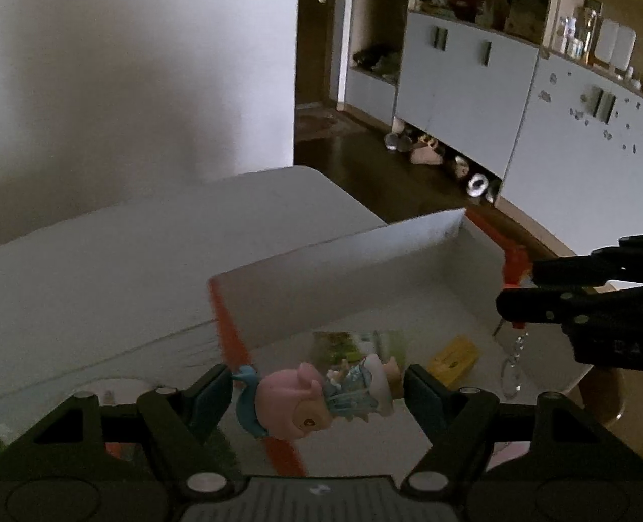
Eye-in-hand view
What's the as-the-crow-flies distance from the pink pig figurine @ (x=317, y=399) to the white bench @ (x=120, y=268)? 397 mm or so.
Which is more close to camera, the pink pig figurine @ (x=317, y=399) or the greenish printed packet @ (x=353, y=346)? The closer one is the pink pig figurine.
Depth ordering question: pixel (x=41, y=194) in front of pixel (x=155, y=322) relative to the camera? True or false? false
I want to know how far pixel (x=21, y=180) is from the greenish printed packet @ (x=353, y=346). Looks like 1184 mm.
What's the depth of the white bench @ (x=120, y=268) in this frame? About 434 mm from the camera.
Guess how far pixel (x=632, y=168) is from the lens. Estimated at 1215 mm.
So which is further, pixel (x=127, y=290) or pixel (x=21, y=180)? The more distant is pixel (x=21, y=180).
